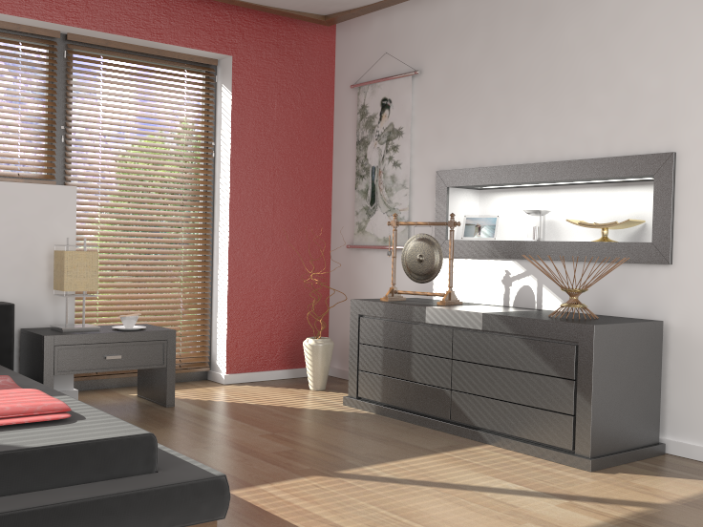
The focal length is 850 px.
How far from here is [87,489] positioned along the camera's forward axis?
2463 millimetres

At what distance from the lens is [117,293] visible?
5229mm

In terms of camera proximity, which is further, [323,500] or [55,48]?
[55,48]

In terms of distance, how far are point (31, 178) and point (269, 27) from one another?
1.80 m

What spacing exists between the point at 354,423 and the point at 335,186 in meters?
2.08

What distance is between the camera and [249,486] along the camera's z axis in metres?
3.17

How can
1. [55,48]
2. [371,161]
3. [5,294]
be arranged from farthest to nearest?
[371,161] > [55,48] > [5,294]

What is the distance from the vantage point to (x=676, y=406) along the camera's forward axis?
148 inches

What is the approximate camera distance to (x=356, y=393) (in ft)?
15.6

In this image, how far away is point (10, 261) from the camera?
4.60 m

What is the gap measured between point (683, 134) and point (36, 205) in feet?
10.9

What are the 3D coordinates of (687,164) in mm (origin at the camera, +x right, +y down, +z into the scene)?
(1505, -443, 3731)

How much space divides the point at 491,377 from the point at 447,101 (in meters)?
1.84

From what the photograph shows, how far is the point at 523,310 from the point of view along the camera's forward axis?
4172 millimetres

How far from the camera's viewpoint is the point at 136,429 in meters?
2.71

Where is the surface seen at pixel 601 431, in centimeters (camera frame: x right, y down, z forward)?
(105, 70, 350)

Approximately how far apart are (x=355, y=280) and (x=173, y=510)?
330 cm

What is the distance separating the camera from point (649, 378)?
370cm

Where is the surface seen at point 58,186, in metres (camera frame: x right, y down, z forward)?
(-1.60, -0.42, 4.74)

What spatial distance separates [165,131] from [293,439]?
236 centimetres

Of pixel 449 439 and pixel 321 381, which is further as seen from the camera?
pixel 321 381

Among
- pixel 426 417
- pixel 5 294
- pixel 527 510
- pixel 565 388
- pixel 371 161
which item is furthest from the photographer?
pixel 371 161

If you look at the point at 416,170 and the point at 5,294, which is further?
the point at 416,170
